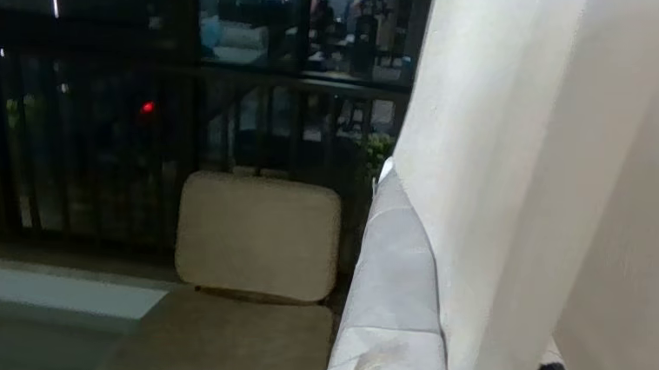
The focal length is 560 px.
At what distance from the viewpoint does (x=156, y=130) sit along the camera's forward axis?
1.96 metres

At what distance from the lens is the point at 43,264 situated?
6.918ft

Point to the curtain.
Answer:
(607, 109)

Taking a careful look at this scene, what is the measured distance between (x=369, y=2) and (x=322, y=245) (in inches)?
29.32

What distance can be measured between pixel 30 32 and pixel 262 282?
1.09m

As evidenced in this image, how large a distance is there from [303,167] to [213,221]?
0.36 m

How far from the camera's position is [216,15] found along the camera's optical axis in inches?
70.32

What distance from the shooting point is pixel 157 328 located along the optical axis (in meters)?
1.62

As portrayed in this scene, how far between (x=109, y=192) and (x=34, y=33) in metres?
0.57

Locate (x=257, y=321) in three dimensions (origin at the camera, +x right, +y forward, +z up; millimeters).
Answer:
(-211, 1686, -414)

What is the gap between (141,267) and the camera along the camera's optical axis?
2094mm

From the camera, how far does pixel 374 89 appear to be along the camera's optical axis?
1.77 metres

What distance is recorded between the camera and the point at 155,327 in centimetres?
163.1

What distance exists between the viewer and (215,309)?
1732 mm

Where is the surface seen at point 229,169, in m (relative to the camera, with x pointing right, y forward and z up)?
(-0.340, 1.976, 0.047)
